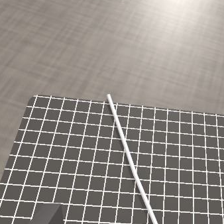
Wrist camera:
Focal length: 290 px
Input: Which is nearer in depth, the point at (97,9) or the point at (215,142)?
Output: the point at (215,142)
Input: Next: depth of the point at (163,111) minus depth of the point at (223,174).
Output: 3.7 cm
Input: quick check: the point at (73,204) or the point at (63,34) closer to cam?
Output: the point at (73,204)
Input: The point at (166,210) is how far from the camera?
Output: 21.6 cm
Input: How far is the point at (223,174) away from the point at (97,9)?
Output: 23.1 cm
Input: How far is it from the point at (163,111) over to the point at (215,142)?
Output: 5.6 cm
Input: distance the point at (63,34) and the point at (166,210)
Output: 21.0 cm
